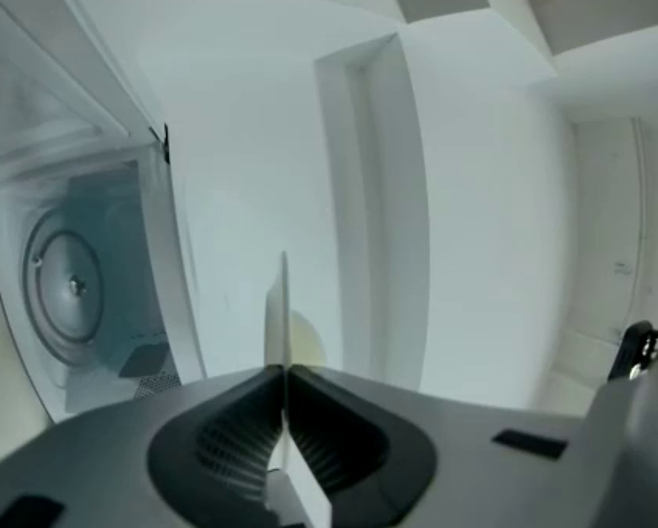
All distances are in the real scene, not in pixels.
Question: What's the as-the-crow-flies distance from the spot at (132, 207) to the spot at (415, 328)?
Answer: 69.8 cm

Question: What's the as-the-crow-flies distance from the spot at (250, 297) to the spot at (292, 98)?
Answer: 49.6 cm

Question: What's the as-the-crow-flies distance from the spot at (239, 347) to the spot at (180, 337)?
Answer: 35.6 cm

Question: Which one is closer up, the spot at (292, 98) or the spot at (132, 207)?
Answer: The spot at (132, 207)

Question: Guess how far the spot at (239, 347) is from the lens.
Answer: 53.1 cm

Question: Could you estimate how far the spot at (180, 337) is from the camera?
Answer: 20.6 cm

